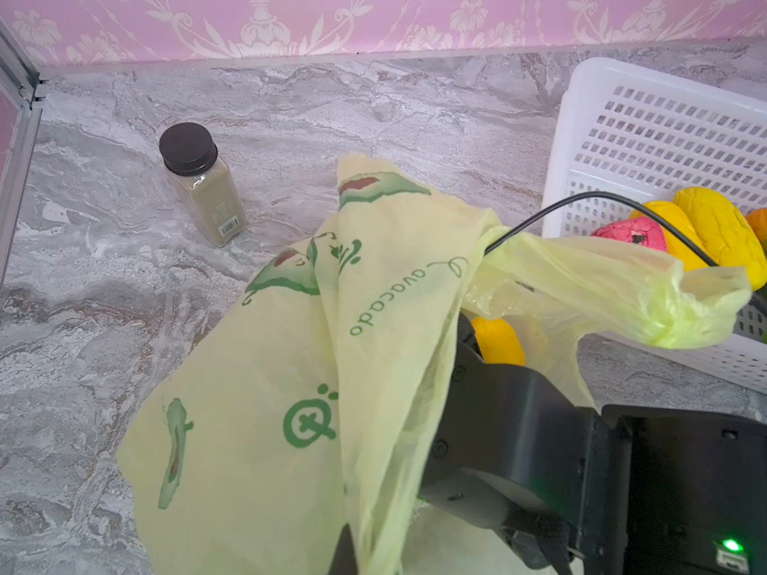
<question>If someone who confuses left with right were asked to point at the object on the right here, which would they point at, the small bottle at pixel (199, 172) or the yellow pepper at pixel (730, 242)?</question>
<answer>The small bottle.</answer>
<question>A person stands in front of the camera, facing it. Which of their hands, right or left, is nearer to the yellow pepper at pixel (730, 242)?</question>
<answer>Left.</answer>
